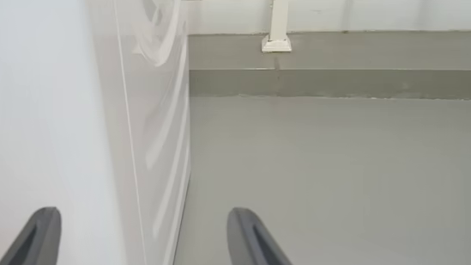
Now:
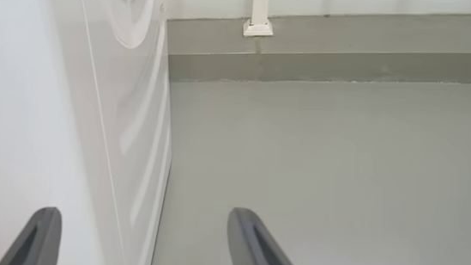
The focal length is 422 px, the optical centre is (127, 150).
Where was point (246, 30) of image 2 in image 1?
[265, 46]
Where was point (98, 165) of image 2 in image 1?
[126, 181]
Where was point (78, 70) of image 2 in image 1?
[112, 91]
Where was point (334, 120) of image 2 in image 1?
[353, 137]
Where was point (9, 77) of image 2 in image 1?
[47, 96]
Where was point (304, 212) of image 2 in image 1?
[324, 228]
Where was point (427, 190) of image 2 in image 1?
[449, 208]
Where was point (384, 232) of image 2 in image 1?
[405, 250]
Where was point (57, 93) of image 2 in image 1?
[92, 112]
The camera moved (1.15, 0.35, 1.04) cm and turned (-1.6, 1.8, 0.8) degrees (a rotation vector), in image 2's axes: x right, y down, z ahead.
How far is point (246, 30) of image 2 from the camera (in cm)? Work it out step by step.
In image 1: (265, 46)
Lens distortion: small
Without the rotation = (265, 46) rotated by (1.6, -1.8, -0.8) degrees = (250, 33)
Disparity in x = 250 - 246 = 4 px, too small to triangulate
Depth by eye ~ 103.6 cm
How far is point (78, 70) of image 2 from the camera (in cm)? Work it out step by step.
In image 1: (112, 91)
Lens distortion: small
Without the rotation = (112, 91) rotated by (1.6, -1.8, -0.8) degrees = (98, 79)
Disparity in x = 98 - 78 = 20 px
Pixels from centre = 98 - 127 = -29 px
Depth = (focal length * move right - pixels from centre * move ahead) / disparity = (422 * 1.15 - (-29) * 1.04) / 20 = (485.3 - (-30.16)) / 20 = 515.46 / 20 = 25.8 cm
